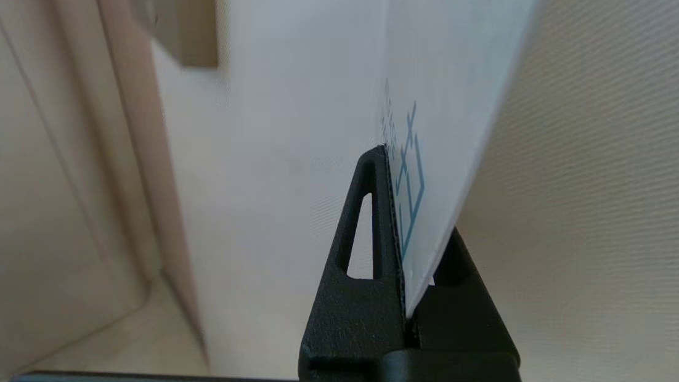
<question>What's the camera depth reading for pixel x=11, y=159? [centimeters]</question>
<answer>approx. 57.0 cm</answer>
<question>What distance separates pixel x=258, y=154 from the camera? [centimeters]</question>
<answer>approx. 22.2 cm</answer>
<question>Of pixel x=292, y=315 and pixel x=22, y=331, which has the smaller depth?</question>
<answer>pixel x=292, y=315</answer>
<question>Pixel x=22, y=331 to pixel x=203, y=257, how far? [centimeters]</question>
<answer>approx. 63.0 cm</answer>
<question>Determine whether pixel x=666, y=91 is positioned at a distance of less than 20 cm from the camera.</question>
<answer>yes</answer>
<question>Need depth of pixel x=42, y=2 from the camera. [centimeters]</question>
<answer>approx. 49.3 cm</answer>
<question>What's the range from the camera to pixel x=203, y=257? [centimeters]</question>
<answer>approx. 42.6 cm</answer>
